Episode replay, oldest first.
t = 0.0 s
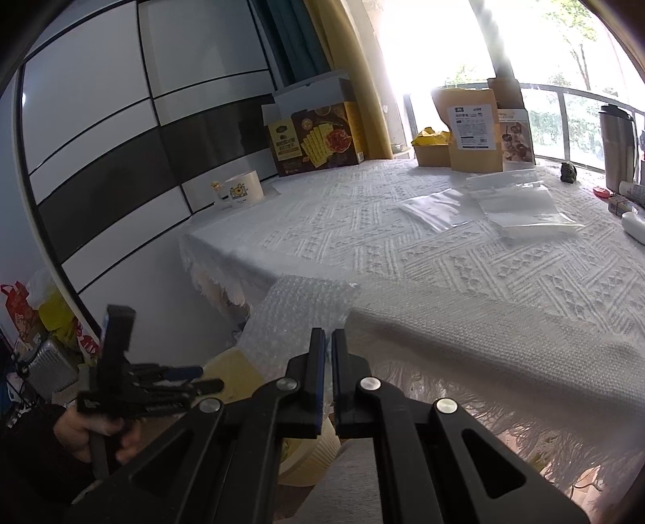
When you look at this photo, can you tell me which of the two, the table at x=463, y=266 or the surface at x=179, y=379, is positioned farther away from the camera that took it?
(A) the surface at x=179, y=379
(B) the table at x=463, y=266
A
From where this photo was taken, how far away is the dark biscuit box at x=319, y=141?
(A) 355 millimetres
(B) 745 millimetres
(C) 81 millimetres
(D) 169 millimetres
B
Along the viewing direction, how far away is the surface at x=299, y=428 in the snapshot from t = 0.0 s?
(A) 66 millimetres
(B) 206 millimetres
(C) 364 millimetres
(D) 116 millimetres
A
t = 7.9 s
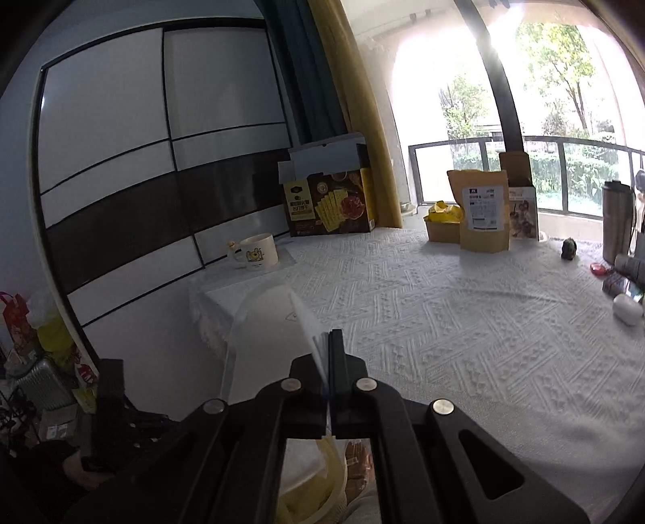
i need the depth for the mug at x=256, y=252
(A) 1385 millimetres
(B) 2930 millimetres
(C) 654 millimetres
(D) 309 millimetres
C
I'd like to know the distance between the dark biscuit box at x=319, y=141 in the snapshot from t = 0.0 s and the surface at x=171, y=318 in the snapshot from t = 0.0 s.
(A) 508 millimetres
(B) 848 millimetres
B
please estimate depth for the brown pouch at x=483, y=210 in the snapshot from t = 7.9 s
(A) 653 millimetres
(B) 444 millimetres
B
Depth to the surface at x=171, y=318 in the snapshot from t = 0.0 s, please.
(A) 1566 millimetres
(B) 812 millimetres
B
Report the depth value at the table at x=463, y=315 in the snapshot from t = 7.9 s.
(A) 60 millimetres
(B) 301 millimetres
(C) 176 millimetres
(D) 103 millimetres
B
